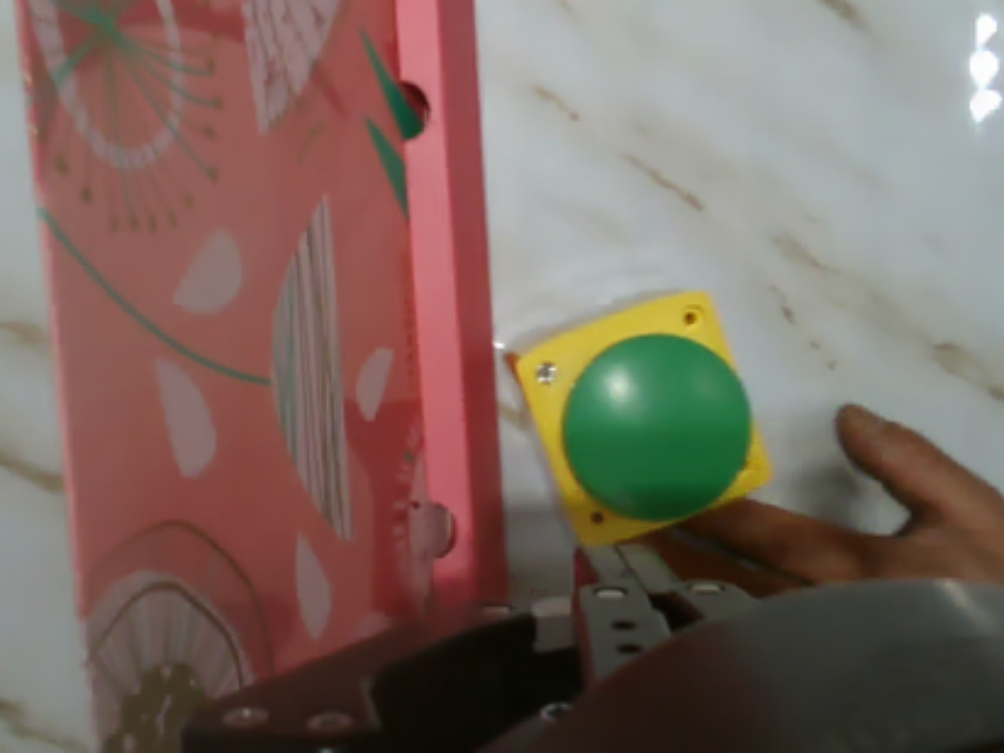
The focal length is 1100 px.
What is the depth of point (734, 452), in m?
0.351
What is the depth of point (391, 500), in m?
0.377
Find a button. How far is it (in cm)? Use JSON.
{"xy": [654, 425], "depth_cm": 35.1}
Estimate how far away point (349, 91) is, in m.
0.359
